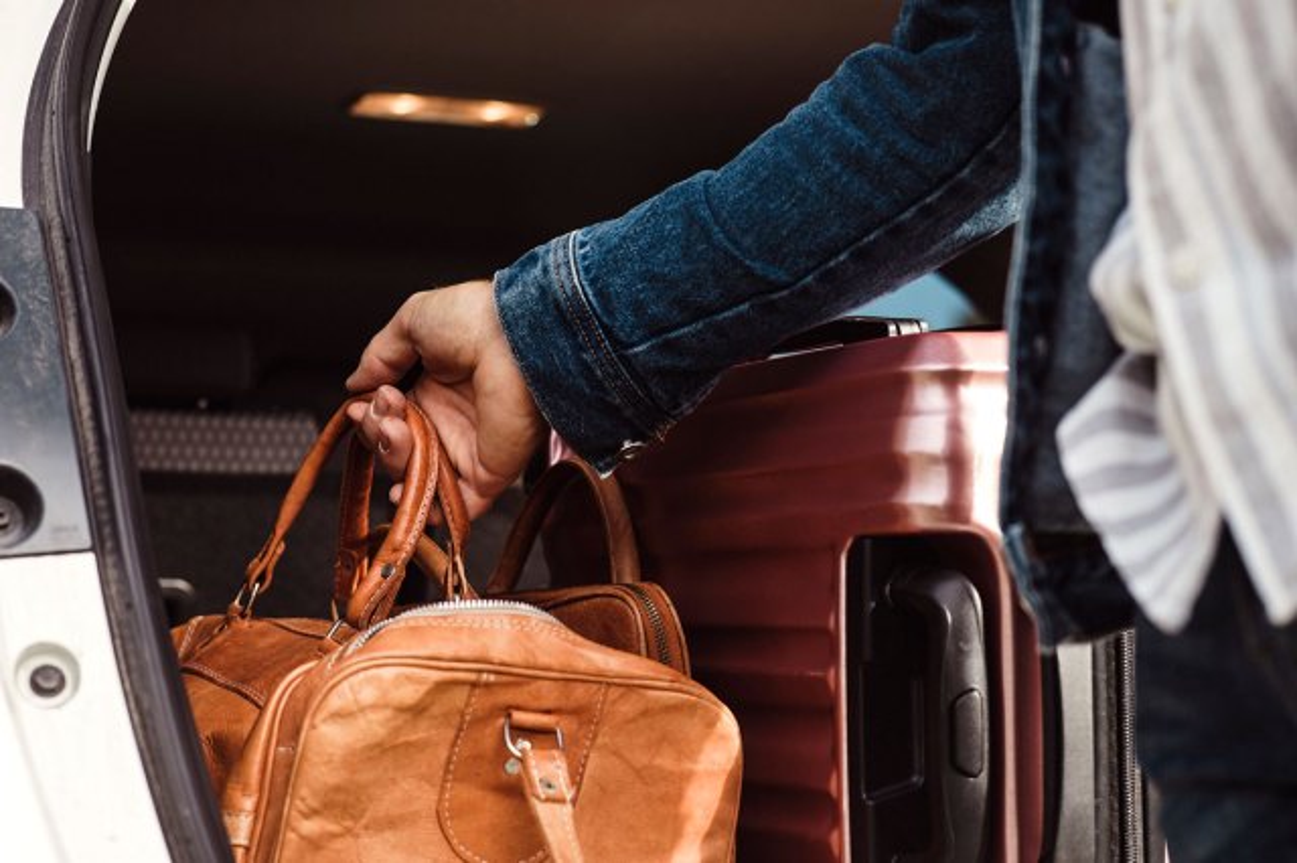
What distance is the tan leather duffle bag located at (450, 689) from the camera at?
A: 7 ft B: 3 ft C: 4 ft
C
